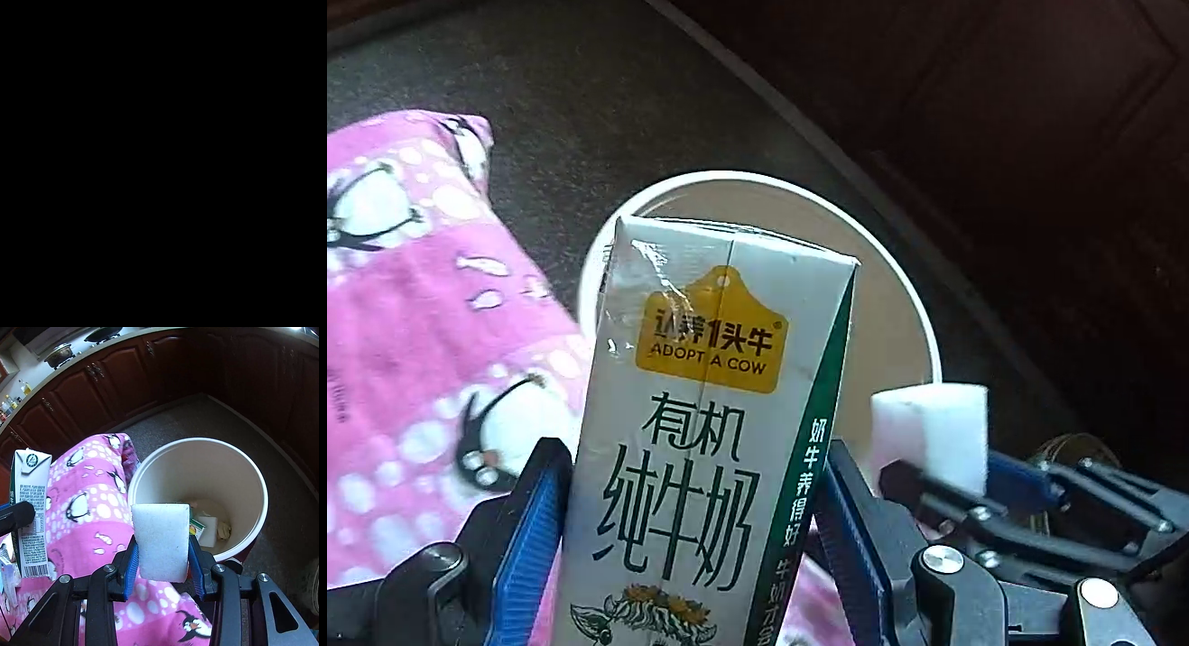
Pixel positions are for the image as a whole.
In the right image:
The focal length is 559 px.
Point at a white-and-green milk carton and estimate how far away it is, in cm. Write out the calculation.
Position in the image: (698, 490)
Edges: (574, 468), (809, 506)
Size in pixels = √((809 - 574)² + (506 - 468)²) = 238 px
Real size ≈ 4.6 cm
Depth = focal length · real size / size in pixels = 559 · 4.6 / 238 = 10.8 cm
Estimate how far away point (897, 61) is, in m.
0.886
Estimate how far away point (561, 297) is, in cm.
84.4
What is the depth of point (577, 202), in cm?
94.1
